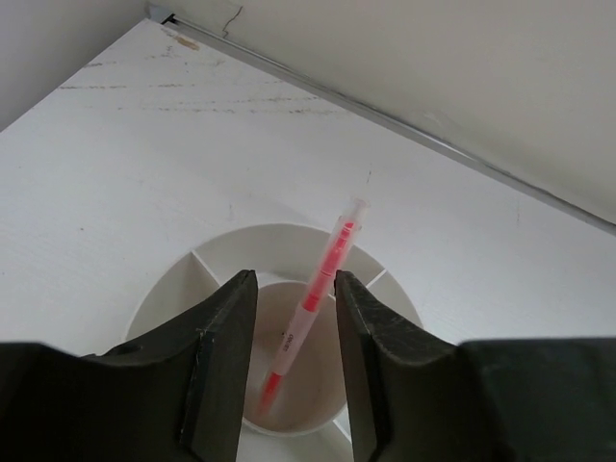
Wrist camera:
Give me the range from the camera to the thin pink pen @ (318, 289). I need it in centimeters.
Maybe 16.0cm.

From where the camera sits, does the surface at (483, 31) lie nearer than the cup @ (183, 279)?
no

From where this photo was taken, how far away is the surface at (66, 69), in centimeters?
Somewhere near 36.8cm.

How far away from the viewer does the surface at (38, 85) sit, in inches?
It's about 13.8in away.

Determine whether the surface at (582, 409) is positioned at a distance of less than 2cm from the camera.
no

